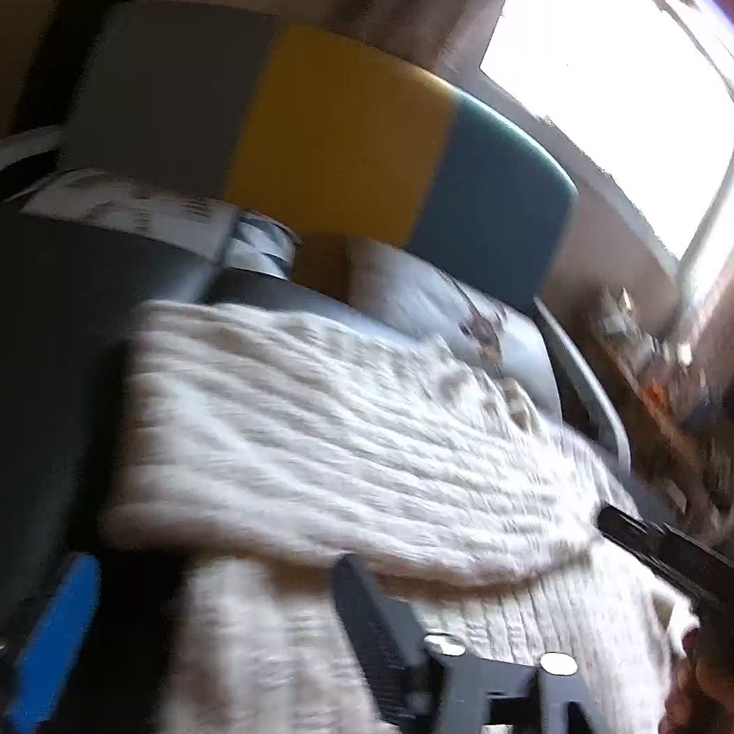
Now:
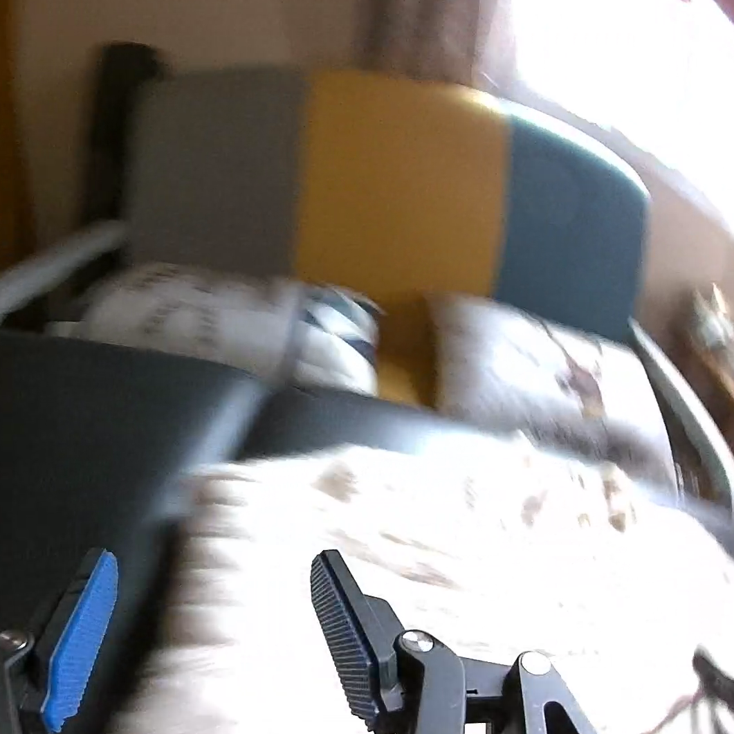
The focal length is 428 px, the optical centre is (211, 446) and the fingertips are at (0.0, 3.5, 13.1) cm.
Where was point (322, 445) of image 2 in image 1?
[277, 306]
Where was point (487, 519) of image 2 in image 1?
[415, 387]
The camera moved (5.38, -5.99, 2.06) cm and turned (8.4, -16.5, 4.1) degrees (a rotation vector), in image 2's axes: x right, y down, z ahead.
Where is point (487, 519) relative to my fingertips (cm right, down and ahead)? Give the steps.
Match in image 1: (415, 387)
Lens distortion: too large to triangulate
Estimated depth ≈ 20.4 cm
Right of the camera ≈ 15.7 cm
Down from the camera ≈ 4.2 cm
From the fingertips = (right, down, depth) − fingertips = (15.7, 4.2, 20.4) − (0.0, 3.5, 13.1) = (15.7, 0.7, 7.3) cm
If I closed now, would that point be between the fingertips? no
